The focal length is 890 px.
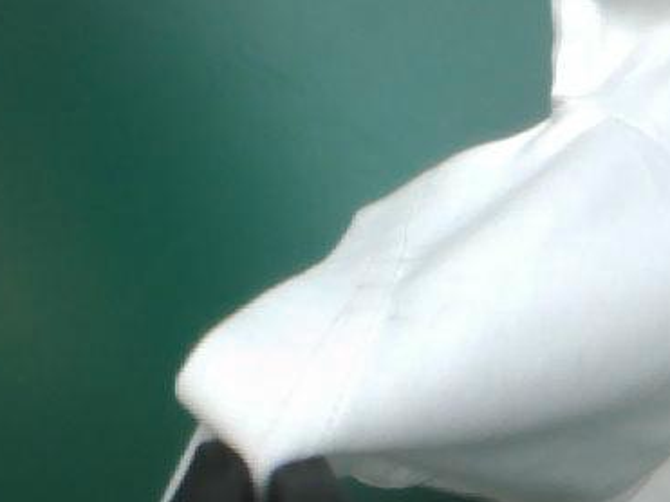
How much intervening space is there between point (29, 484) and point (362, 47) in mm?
257

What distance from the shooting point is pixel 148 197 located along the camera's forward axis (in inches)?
16.84

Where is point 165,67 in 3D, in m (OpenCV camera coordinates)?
(-0.085, -0.092, 0.442)

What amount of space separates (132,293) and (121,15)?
14.6cm

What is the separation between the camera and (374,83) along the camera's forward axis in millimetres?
418

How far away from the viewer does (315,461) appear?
109 mm

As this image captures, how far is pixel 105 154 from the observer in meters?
0.438

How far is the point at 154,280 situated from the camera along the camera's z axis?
41.8 cm

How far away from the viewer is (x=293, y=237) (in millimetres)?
408

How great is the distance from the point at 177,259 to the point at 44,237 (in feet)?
0.238

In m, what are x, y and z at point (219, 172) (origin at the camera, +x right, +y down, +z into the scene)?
(-0.055, -0.038, 0.423)

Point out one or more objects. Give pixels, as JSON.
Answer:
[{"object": "T-shirt", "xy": [553, 334]}]

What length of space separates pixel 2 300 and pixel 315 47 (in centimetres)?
19.7

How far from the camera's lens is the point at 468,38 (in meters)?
0.414

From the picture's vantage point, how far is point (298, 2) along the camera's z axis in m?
0.435
